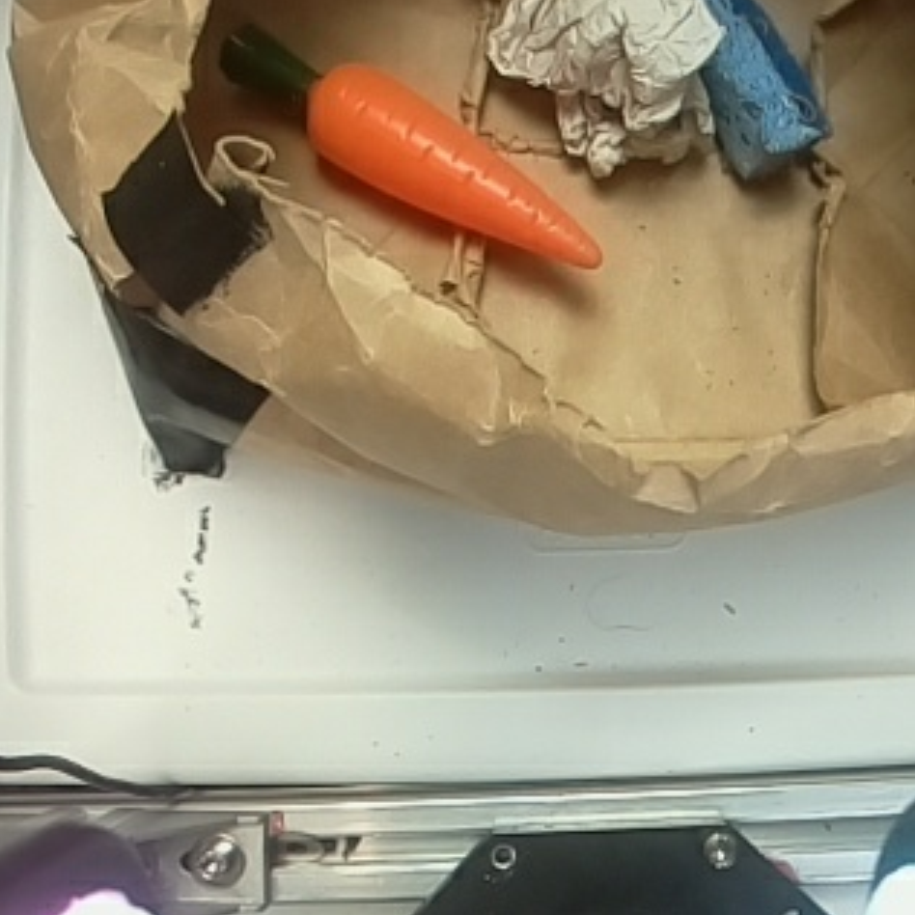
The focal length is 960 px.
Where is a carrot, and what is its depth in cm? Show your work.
Pixel: (450, 163)
Edge pixels: (387, 199), (437, 107)
Span in pixels = sqrt((437 - 387)**2 + (199 - 107)**2) = 105 px
Real span ~ 2.9 cm
Depth = focal length * real span / span in pixels = 960 * 2.9 / 105 = 26.5 cm
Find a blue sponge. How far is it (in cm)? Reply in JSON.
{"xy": [768, 68], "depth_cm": 26.0}
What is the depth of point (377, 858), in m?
0.275
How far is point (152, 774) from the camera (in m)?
0.278
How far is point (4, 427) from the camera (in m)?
0.286
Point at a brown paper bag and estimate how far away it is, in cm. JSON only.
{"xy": [476, 403], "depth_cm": 16.3}
